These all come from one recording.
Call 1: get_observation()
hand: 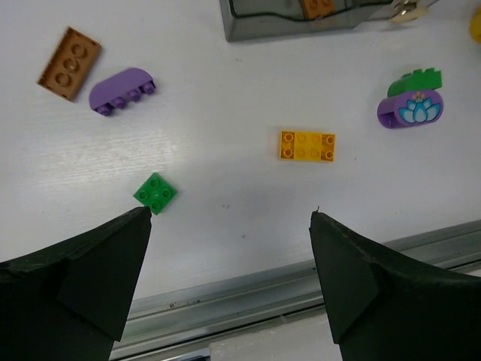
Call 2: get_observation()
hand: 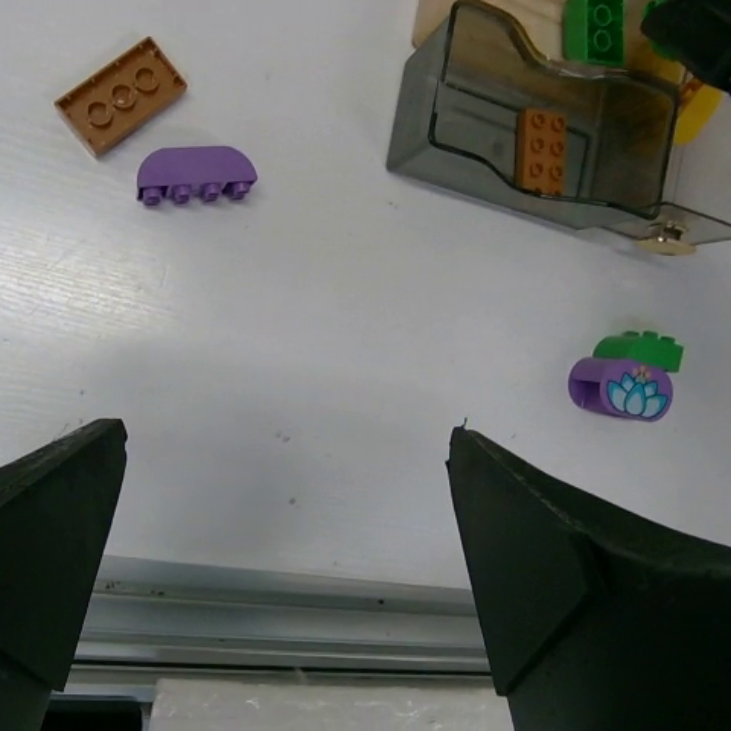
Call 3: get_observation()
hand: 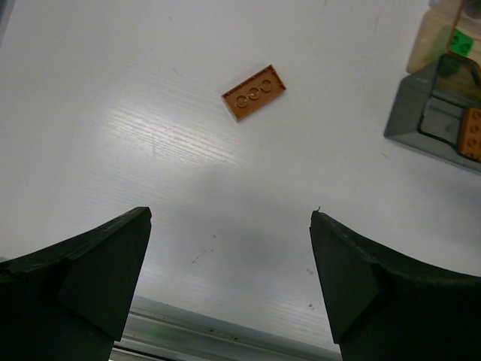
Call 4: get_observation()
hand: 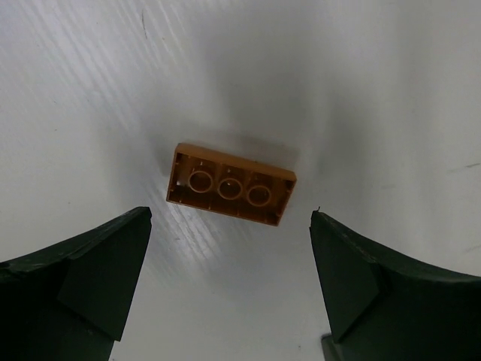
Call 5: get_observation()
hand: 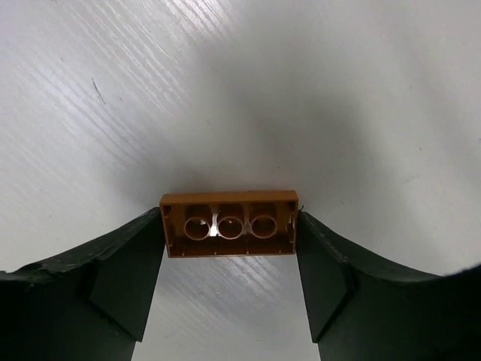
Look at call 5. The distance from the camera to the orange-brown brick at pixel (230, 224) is 6 inches.
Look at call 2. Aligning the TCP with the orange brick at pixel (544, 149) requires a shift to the right.
